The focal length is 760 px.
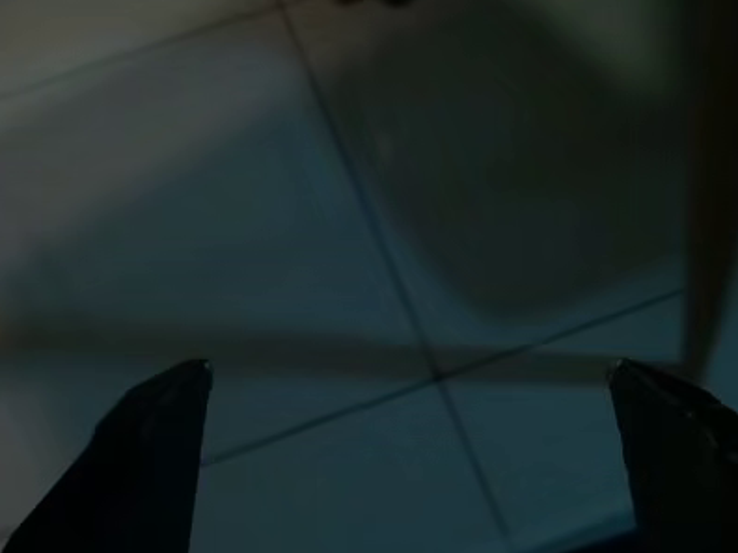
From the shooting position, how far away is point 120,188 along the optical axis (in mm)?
802

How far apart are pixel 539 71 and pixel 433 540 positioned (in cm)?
51.6

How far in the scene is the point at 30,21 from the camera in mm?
900

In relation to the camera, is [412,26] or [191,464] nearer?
[191,464]

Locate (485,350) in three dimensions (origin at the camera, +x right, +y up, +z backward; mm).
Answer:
(103, -67, -669)

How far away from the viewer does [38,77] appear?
0.862 m

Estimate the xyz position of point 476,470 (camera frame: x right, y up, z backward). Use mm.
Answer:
(88, -160, -613)

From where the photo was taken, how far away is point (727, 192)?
39.4cm

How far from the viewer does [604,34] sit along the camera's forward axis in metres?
0.845

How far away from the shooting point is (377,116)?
821 millimetres

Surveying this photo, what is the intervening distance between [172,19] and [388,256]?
15.87 inches

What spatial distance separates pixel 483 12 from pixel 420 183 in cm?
23.6

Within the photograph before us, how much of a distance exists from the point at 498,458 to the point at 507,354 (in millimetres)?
97

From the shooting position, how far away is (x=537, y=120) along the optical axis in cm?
81.1

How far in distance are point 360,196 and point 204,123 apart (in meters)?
0.196

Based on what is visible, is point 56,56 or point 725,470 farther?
point 56,56

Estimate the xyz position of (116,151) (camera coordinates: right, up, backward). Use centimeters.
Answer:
(-27.3, 13.4, -81.8)

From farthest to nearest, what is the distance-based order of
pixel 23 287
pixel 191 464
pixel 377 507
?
pixel 23 287, pixel 377 507, pixel 191 464

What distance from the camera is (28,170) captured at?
814 mm

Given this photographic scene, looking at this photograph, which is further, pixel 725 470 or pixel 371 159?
pixel 371 159

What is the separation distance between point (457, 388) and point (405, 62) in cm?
38.9

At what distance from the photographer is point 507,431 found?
2.058 ft

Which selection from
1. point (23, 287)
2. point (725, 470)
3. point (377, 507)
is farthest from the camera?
point (23, 287)
